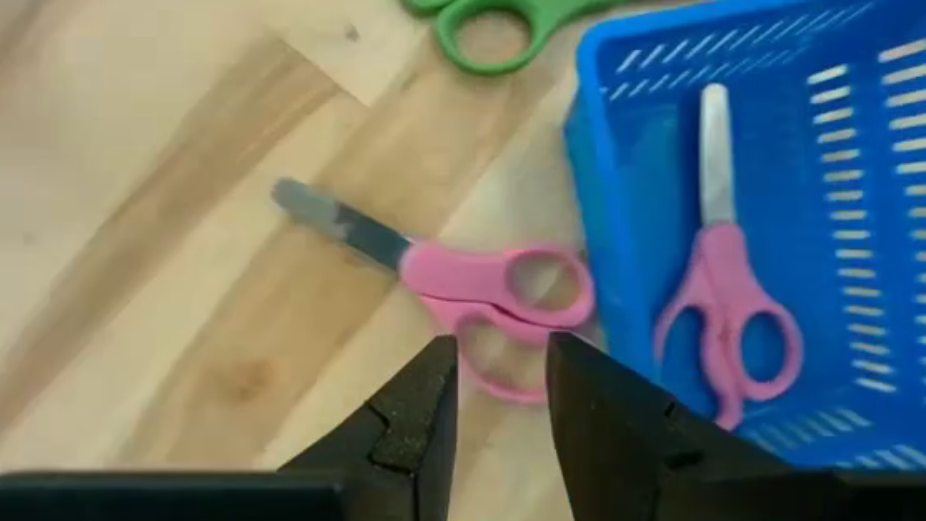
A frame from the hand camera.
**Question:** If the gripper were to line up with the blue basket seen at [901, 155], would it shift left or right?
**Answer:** Easy: right.

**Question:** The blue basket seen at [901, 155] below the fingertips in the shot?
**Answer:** No.

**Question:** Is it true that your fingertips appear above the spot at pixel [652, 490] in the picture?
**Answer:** Yes.

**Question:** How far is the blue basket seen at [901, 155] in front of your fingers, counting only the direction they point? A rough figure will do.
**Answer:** The blue basket seen at [901, 155] is 3 inches ahead.

